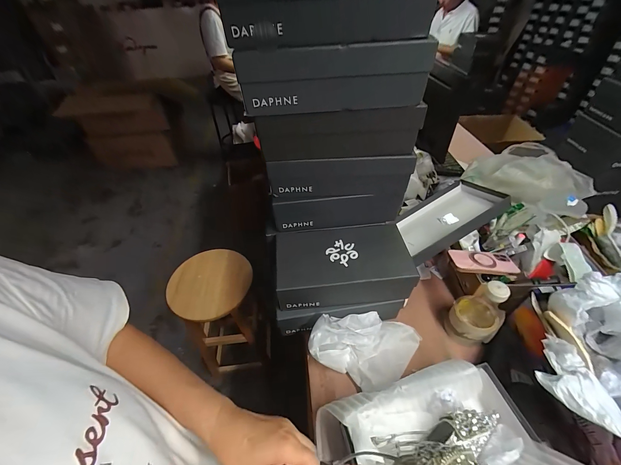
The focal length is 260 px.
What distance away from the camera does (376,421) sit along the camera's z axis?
1.627 ft

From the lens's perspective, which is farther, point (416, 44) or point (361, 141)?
point (361, 141)

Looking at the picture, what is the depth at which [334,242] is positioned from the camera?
615 mm

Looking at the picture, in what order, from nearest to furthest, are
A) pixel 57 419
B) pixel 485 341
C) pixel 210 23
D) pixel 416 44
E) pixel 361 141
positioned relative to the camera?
pixel 57 419 < pixel 416 44 < pixel 361 141 < pixel 485 341 < pixel 210 23

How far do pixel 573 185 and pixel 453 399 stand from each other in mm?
619

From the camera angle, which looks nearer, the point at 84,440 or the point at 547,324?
the point at 84,440

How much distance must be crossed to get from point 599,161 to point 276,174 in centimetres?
94.8

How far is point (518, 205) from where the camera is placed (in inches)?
28.07

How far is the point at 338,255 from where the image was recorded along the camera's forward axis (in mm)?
587

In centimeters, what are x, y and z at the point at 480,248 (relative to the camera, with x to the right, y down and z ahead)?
(44.9, 4.1, 69.9)

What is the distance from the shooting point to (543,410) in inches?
20.11

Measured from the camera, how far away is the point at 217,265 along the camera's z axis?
928 millimetres

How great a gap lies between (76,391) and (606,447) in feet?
2.324

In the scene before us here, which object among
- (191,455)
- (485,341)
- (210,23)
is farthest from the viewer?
(210,23)

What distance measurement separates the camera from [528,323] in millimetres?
557

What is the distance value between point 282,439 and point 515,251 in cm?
66.8

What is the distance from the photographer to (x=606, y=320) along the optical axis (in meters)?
0.459

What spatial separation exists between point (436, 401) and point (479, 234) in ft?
1.451

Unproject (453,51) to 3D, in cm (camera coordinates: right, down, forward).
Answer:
(113.0, -142.6, 208.3)

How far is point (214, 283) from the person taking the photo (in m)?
0.879

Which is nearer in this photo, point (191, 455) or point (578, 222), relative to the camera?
point (191, 455)

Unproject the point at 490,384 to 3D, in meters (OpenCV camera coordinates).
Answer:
(0.359, 0.303, 0.526)

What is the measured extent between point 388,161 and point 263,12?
0.326m
